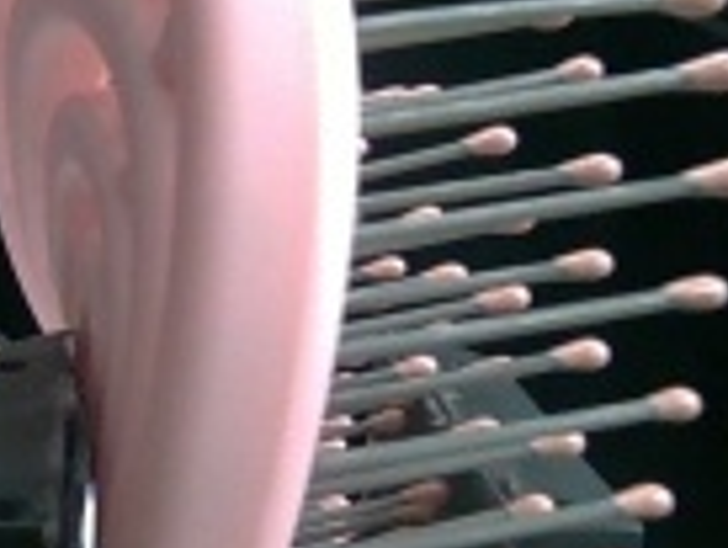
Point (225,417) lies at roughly 6 cm from the camera.
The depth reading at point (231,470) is 6 cm.
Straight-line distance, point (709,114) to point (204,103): 128 cm.
